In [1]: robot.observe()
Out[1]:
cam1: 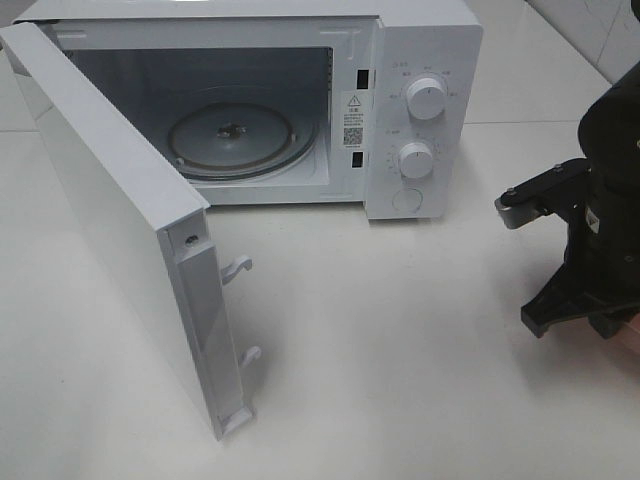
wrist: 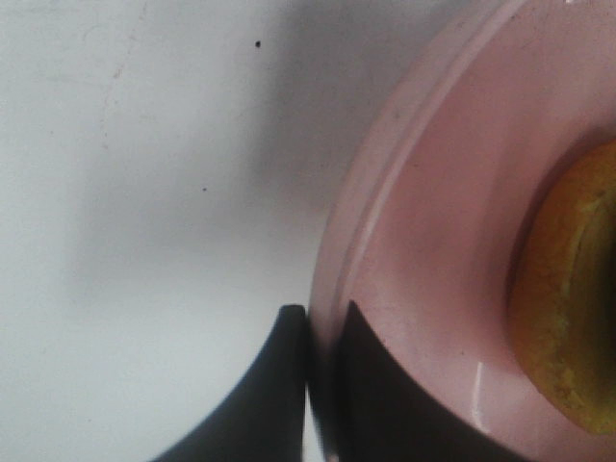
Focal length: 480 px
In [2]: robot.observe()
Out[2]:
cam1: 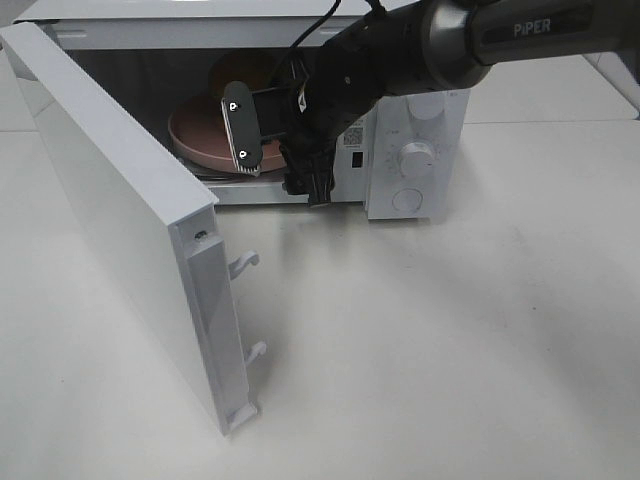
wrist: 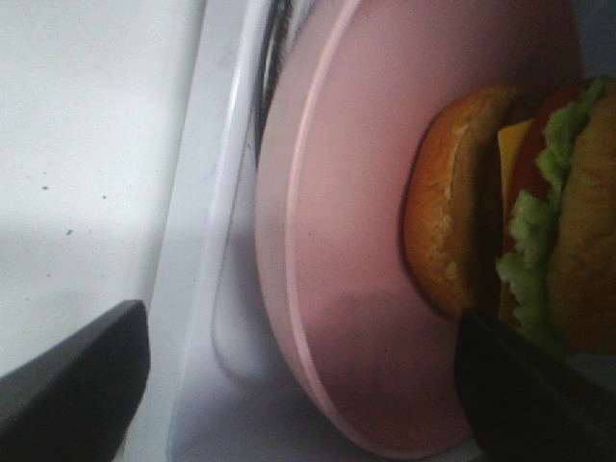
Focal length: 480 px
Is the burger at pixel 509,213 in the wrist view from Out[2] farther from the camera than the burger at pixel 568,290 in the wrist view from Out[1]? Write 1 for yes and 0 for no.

1

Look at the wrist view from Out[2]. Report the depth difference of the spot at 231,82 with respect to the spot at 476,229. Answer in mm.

-54

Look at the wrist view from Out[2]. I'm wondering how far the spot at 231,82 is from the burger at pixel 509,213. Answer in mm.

109

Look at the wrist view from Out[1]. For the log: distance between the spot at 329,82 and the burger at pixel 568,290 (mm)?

88

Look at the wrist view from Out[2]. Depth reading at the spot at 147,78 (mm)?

171

